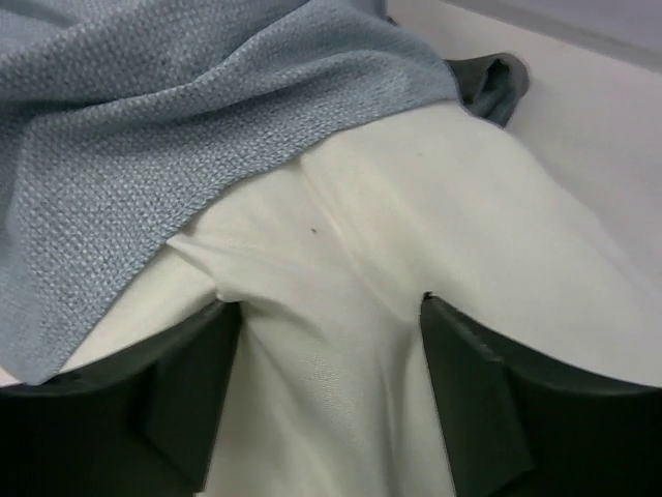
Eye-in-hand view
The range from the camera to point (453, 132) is 17.2 cm.
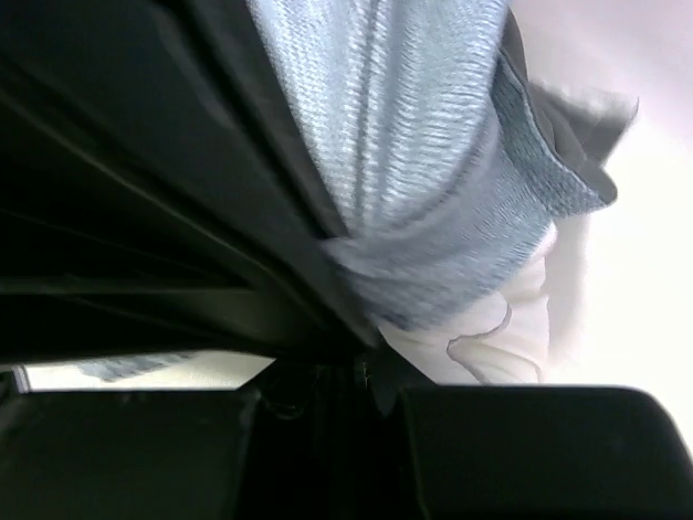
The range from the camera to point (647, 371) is 25.6 cm.
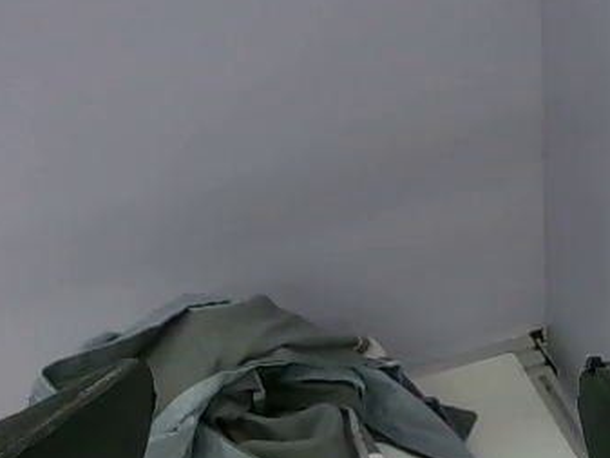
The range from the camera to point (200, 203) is 64.9 cm.
